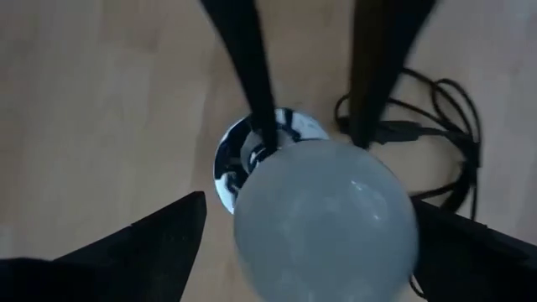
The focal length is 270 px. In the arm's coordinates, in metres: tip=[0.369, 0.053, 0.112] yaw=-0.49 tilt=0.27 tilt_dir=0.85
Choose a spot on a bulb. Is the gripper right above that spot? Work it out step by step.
Bulb: pixel (325, 231)
Going straight down, the gripper lands at: (295, 198)
Error right in the picture: about 0.003 m
Error up in the picture: about 0.001 m
Picture right, in the arm's axes = (cos(yaw), sin(yaw)) = (cos(-0.49), sin(-0.49)) = (0.882, -0.471)
Picture up, in the arm's axes = (-sin(yaw), cos(yaw)) = (0.471, 0.882)
Move = error right * picture right + error up * picture up = 0.003 * (0.882, -0.471) + 0.001 * (0.471, 0.882) = (0.003, -0.001) m
Target = tip + move = (0.369, 0.053) + (0.003, -0.001) = (0.372, 0.052) m
Distance to move = sqrt(0.003^2 + (-0.001)^2) = 0.003 m
Lined up (within 0.02 m)? 0.003 < 0.02, so yes
